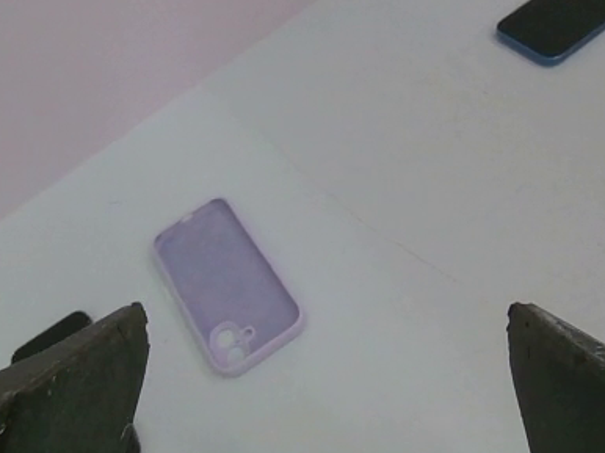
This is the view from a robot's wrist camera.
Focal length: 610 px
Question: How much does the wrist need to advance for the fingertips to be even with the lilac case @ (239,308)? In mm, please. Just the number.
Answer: 173

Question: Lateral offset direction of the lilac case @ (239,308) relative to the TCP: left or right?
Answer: left

